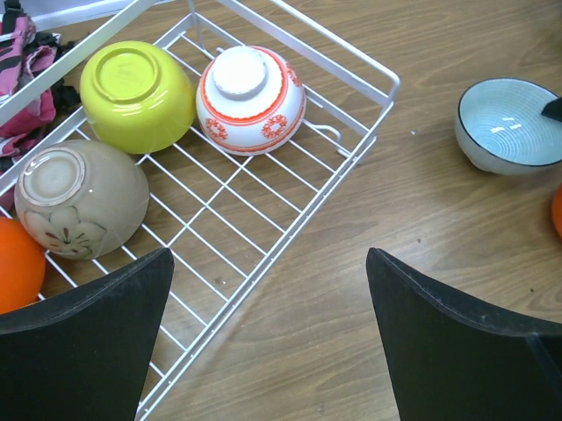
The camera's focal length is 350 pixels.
Measured against the orange bowl at (18, 264), the lime-green bowl at (137, 96) falls to the right in the image.
to line up with the gripper, the tan bowl at (82, 197) should go in the frame to the right.
